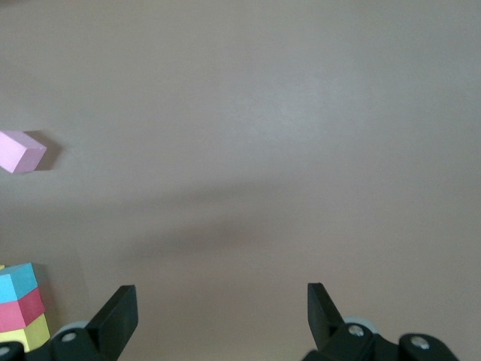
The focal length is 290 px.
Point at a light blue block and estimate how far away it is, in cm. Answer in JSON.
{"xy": [17, 278], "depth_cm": 60.5}
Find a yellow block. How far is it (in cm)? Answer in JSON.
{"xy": [35, 334], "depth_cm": 62.8}
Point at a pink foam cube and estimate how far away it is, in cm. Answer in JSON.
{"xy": [22, 153], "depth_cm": 55.1}
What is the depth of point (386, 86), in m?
0.57
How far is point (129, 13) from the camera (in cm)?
57.4
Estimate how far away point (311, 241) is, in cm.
61.8
